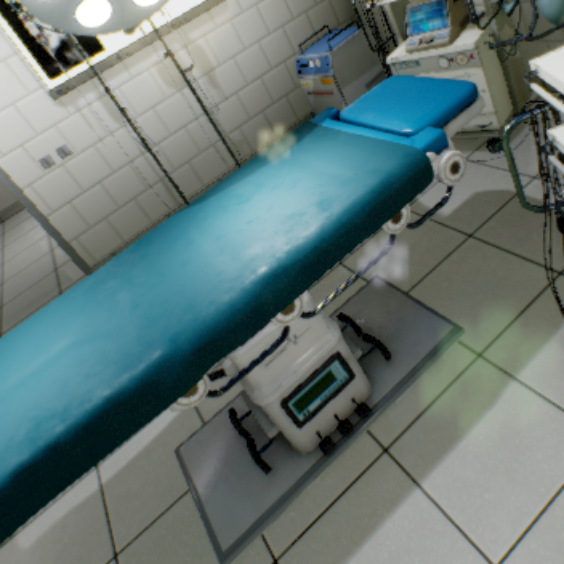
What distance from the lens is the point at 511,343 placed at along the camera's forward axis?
1961 mm

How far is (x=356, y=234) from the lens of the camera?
151 centimetres

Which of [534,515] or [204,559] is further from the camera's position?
[204,559]

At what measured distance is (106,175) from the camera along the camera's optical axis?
12.6 ft

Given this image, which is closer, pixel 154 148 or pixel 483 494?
pixel 483 494

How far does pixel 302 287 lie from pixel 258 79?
120 inches

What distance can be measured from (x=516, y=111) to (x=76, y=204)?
3082mm

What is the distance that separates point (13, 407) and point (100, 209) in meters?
2.59

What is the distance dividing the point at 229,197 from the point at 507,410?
4.04ft

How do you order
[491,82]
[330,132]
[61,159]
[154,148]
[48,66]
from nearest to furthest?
[330,132] < [491,82] < [48,66] < [61,159] < [154,148]

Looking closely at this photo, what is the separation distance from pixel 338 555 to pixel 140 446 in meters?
1.15

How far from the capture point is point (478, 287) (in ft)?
7.30

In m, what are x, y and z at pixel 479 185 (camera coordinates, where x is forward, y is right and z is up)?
(2.70, 1.09, 0.54)

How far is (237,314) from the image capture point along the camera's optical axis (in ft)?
4.71

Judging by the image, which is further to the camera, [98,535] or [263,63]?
[263,63]

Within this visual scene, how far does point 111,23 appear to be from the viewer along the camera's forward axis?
1.81m

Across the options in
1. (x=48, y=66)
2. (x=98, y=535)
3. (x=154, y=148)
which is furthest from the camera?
(x=154, y=148)

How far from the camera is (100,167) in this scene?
149 inches

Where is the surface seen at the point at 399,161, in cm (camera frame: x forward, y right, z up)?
(154, 37, 38)

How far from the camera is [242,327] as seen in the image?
4.75ft

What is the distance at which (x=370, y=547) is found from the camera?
175cm

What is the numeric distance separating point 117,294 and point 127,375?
43 cm

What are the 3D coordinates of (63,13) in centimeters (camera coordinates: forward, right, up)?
(168, -75, 92)
